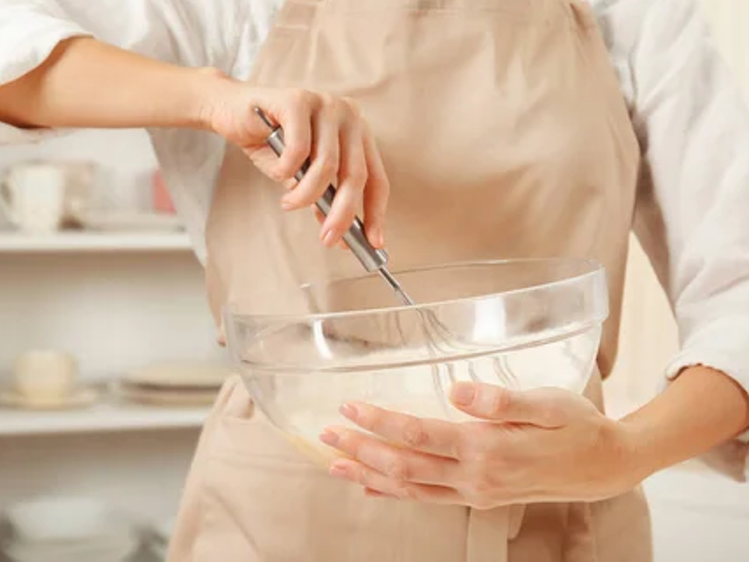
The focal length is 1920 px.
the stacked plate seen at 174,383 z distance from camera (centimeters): 273.4
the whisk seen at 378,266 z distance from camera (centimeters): 140.5
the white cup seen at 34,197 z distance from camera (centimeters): 265.3
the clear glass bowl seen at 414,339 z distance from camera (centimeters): 131.5
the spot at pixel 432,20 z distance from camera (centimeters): 158.6
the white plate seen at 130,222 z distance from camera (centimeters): 271.8
